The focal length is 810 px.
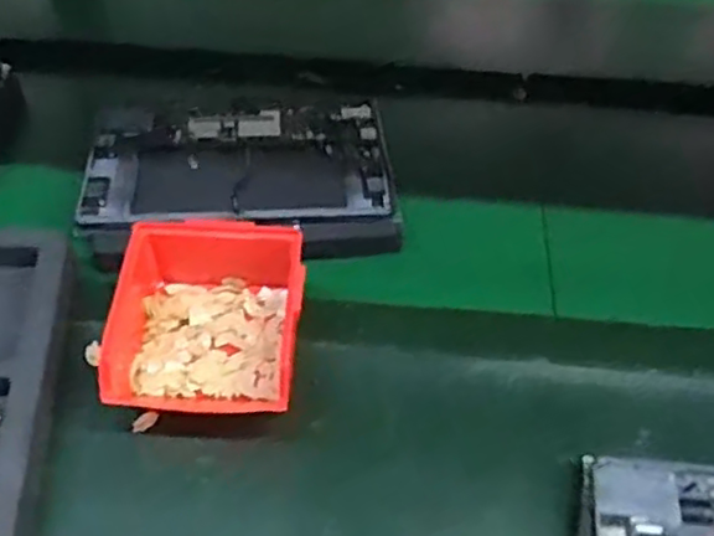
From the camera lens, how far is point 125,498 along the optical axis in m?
0.50

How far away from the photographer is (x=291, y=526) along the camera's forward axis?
489 millimetres

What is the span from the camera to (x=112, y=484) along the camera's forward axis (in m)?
0.51

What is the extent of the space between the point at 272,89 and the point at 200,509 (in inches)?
17.59

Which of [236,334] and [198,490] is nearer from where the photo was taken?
[198,490]

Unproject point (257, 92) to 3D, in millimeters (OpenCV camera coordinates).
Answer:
(-98, -173, 797)

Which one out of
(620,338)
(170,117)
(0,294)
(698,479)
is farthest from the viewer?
(170,117)

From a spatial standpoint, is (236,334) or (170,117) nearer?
(236,334)

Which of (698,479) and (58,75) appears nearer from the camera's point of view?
(698,479)

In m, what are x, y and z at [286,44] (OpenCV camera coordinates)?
(-0.111, -0.356, 1.288)

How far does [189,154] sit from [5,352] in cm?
24.4

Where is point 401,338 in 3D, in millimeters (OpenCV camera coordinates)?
(33, 52, 601)

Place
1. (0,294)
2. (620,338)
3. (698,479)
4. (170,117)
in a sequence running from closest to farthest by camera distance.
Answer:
(698,479) → (0,294) → (620,338) → (170,117)

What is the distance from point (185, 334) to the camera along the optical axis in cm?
58.5

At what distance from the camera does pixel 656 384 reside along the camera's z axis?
0.56 metres

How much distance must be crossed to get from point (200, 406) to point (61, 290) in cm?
13.8

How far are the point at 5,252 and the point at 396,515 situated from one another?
13.66 inches

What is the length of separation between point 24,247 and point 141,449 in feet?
0.62

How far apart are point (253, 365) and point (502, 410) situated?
0.18 metres

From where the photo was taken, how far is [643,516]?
0.48m

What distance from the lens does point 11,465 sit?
0.49m

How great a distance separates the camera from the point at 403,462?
522 millimetres

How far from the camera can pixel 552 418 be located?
55.8 centimetres
